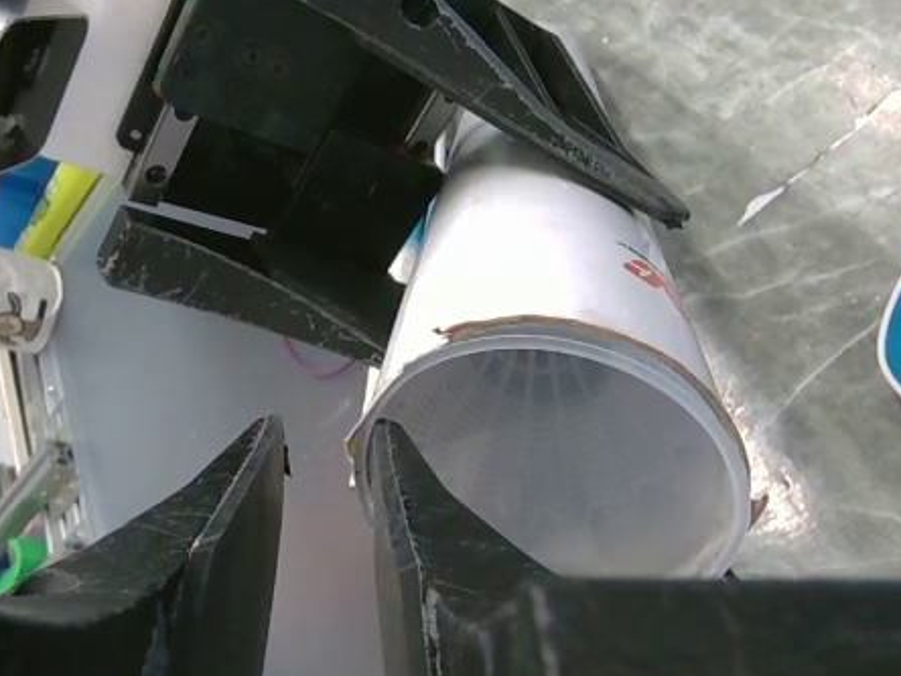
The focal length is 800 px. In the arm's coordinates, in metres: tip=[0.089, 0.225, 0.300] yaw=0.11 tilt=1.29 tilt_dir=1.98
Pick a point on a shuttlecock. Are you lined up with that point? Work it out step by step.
Shuttlecock: at (552, 433)
Going straight down, the gripper lands at: (827, 515)
Offset right in the image ≈ 0.021 m, after correcting for the viewing angle (in raw pixels, the point is left of the landing spot)
Offset up in the image ≈ 0.003 m
Image right, in the arm's axes = (cos(yaw), sin(yaw)) = (cos(0.11), sin(0.11)) = (0.994, 0.110)
Image up, in the arm's axes = (-sin(yaw), cos(yaw)) = (-0.110, 0.994)
Move = offset right × image right + offset up × image up = 0.021 × (0.994, 0.110) + 0.003 × (-0.110, 0.994) = (0.021, 0.005) m
Goal = tip + move = (0.089, 0.225) + (0.021, 0.005) = (0.110, 0.230) m
Length of the move = √(0.021² + 0.005²) = 0.022 m
Lined up (within 0.02 m)? 0.022 ≥ 0.02, so no
